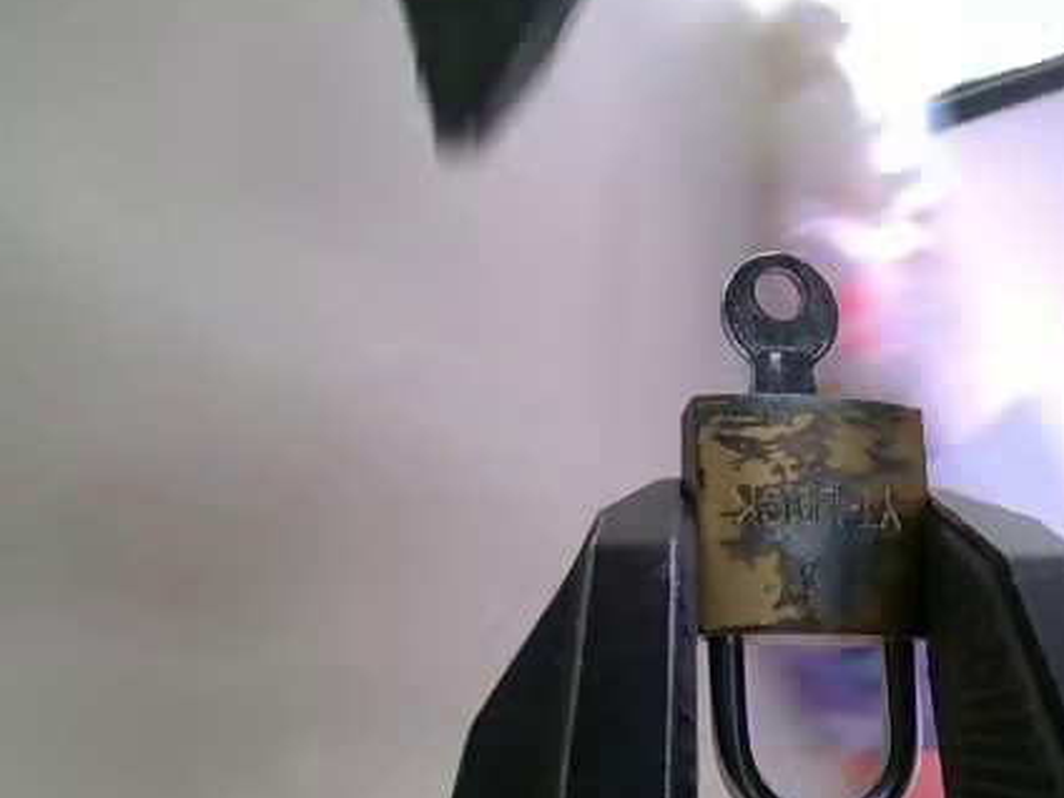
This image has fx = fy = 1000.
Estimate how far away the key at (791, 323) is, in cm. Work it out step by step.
Actual size: about 1.4 cm
Edge pixels: (720, 319), (835, 326)
Apparent size = sqrt((835 - 720)^2 + (326 - 319)^2) = 115 px
Distance = focal length * actual size / apparent size = 1000 * 1.4 / 115 = 12.2 cm
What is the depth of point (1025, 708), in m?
0.065
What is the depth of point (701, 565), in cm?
9.5
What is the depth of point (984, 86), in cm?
92.4
